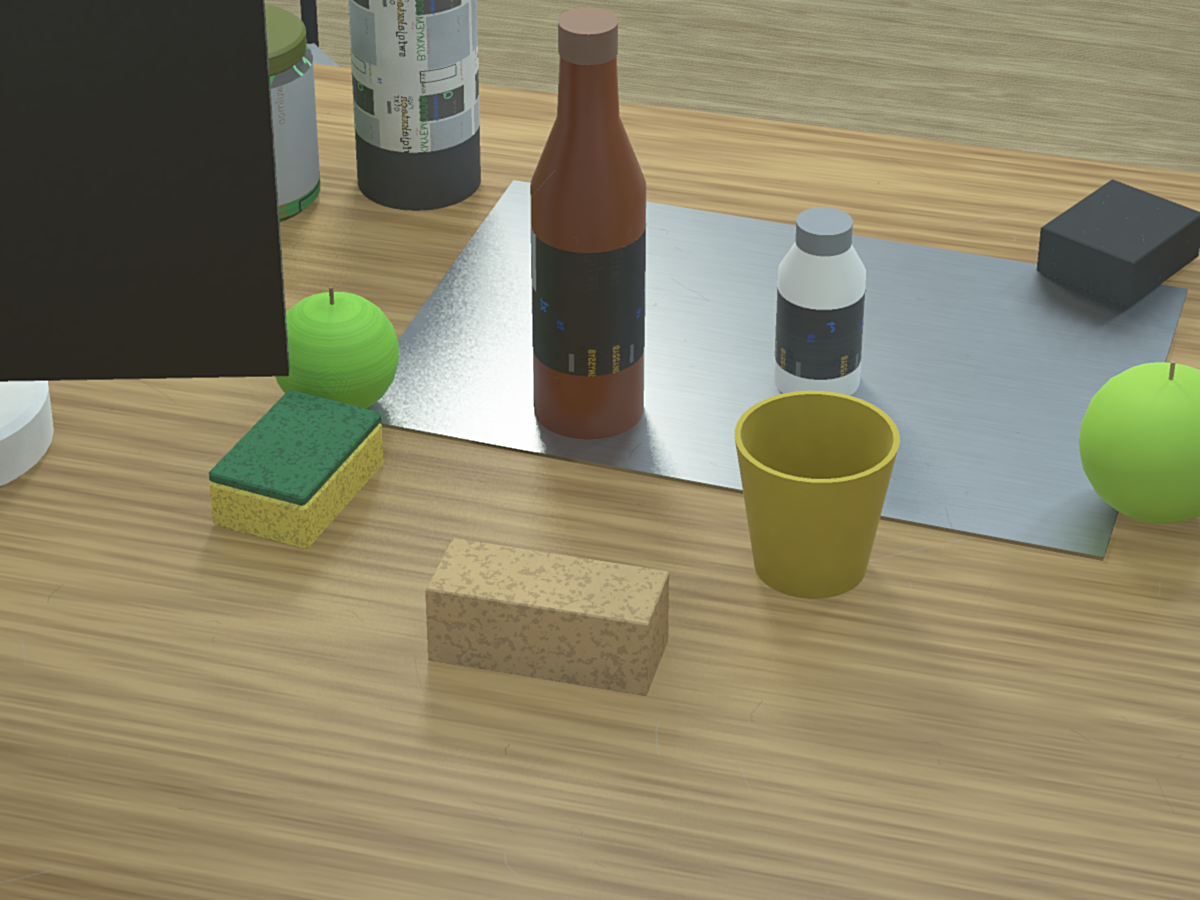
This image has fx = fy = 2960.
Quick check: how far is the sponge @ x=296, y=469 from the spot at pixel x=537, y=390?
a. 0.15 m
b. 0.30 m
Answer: a. 0.15 m
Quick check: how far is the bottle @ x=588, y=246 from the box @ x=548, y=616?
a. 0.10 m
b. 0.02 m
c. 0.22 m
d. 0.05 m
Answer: c. 0.22 m
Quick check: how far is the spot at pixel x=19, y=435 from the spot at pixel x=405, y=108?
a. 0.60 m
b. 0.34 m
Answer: b. 0.34 m
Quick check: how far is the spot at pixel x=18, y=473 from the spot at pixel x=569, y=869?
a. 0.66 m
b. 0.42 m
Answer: b. 0.42 m
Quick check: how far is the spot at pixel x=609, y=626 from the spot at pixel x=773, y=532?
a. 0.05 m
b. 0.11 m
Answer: b. 0.11 m
